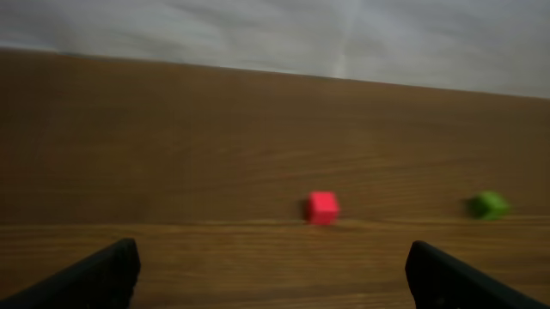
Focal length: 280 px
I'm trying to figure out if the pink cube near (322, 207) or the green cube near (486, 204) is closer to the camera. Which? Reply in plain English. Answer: I'd say the pink cube.
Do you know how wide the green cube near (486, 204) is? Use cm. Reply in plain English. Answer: It measures about 4.2 cm.
